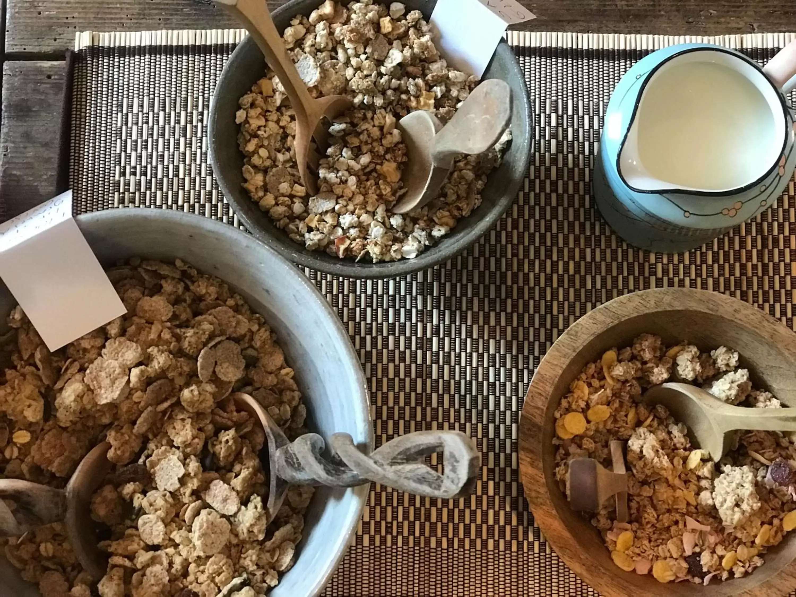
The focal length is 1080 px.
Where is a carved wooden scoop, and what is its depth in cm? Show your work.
Location: (365, 466)
Edge pixels: (270, 452), (477, 471)
Size in the image = √((477 − 270)² + (471 − 452)²) = 208 px
Real size ≈ 11.5 cm
Depth = focal length × real size ÷ size in the image = 1080 × 11.5 ÷ 208 = 59.7 cm
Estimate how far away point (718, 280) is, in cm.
81.8
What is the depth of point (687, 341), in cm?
75.6
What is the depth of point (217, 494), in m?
0.691
